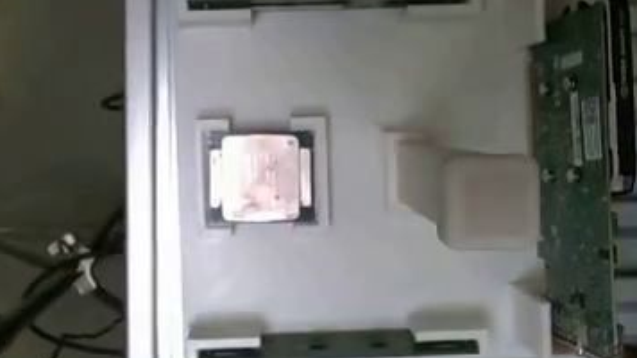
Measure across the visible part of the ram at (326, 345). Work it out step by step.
True size ≈ 13.6 cm
Edges: (197, 351), (477, 340)
Apparent size = √((477 − 197)² + (351 − 340)²) = 280 px
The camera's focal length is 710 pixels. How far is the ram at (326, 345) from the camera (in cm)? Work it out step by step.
Distance from the camera = focal length × true size ÷ apparent size = 710 × 13.6 ÷ 280 = 34.5 cm
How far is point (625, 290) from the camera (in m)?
0.368
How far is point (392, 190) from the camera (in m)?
0.352
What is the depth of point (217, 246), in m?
0.355
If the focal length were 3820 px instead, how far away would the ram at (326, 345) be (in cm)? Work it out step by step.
Distance from the camera = focal length × true size ÷ apparent size = 3820 × 13.6 ÷ 280 = 185.5 cm
